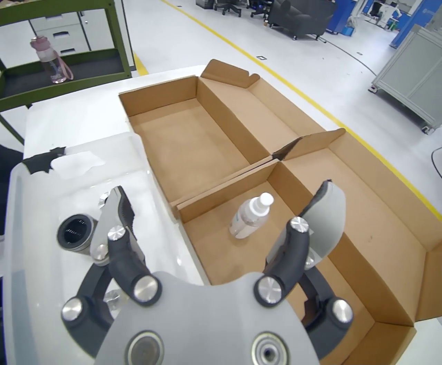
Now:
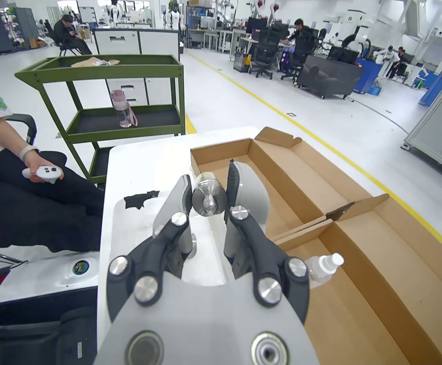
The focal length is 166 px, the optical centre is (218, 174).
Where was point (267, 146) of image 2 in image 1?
[216, 85]
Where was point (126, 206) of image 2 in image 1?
[30, 172]
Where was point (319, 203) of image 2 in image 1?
[268, 143]
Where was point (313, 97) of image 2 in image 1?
[285, 37]
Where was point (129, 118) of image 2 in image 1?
[61, 70]
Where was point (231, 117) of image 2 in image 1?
[193, 64]
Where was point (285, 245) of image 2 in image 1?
[228, 191]
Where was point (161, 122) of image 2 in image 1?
[101, 72]
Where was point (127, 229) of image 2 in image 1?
[48, 197]
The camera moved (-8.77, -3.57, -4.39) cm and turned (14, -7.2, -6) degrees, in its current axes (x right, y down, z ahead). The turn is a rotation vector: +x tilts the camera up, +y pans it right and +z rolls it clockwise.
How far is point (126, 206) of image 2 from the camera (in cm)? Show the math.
In image 1: (30, 172)
Lens distortion: too large to triangulate
Depth ~ 32.3 cm
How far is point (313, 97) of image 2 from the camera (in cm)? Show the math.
In image 1: (285, 37)
Lens distortion: too large to triangulate
Depth ~ 301.7 cm
